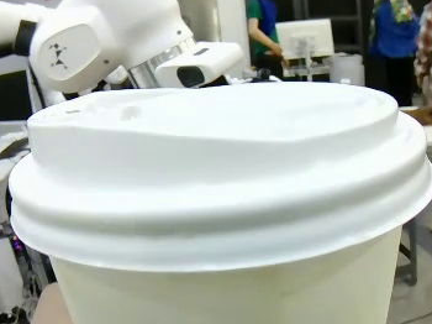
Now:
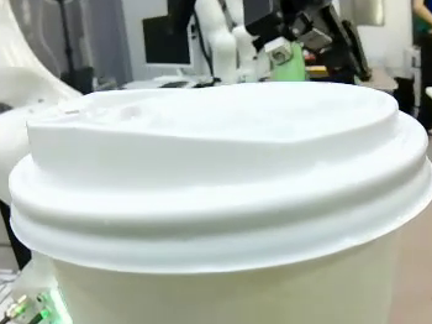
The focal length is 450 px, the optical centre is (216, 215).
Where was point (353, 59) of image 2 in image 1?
hidden
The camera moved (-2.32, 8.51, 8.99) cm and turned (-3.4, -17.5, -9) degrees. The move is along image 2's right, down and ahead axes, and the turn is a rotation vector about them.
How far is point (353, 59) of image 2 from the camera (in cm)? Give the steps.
Match in image 1: hidden, so can't triangulate
Depth by eye ≈ 37.7 cm
